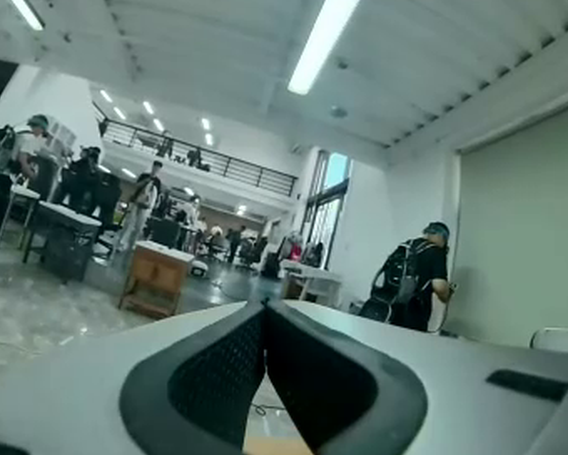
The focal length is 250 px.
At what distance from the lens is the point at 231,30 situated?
1820 mm

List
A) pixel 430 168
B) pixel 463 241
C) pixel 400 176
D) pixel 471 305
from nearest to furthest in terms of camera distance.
1. pixel 471 305
2. pixel 463 241
3. pixel 430 168
4. pixel 400 176

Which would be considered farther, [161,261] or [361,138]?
[361,138]

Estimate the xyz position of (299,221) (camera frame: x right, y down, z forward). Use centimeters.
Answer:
(34.7, -12.1, 552.6)

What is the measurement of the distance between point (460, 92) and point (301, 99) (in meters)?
1.71

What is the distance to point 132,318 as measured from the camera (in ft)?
7.62

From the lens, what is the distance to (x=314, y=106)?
279.2 cm

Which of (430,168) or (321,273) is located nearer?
(430,168)

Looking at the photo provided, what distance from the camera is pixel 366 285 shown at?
331.9 centimetres

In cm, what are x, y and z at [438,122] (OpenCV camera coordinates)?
(173.3, -107.5, 243.1)

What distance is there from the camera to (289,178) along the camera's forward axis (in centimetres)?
548.4

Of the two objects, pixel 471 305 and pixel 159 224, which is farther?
pixel 159 224

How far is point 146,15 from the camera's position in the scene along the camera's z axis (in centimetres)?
169.2

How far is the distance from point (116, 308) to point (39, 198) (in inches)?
74.29

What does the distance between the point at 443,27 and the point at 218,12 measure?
1.84 metres

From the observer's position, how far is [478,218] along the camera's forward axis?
2151 mm

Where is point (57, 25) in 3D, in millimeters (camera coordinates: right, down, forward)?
(-2779, -2356, 1741)

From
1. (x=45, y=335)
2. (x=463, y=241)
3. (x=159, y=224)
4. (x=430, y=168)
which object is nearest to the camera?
(x=45, y=335)

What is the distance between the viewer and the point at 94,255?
112.01 inches

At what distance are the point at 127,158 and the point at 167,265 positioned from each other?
3243mm

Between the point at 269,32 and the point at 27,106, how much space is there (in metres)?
3.74

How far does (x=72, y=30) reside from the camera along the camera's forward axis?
186.8 cm

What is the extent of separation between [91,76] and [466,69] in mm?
4448
